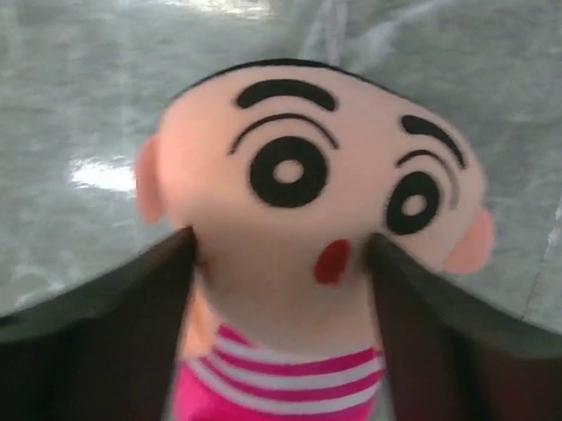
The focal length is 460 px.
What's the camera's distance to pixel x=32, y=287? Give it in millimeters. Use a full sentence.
From the viewpoint of this photo, pixel x=32, y=287 is 236 mm away.

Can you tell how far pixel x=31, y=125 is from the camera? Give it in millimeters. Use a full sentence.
The z-distance from the camera to pixel x=31, y=125 is 211 mm.

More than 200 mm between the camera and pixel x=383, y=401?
yes

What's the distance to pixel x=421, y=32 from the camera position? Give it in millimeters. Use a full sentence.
Pixel x=421, y=32 has a depth from the camera of 201 mm.

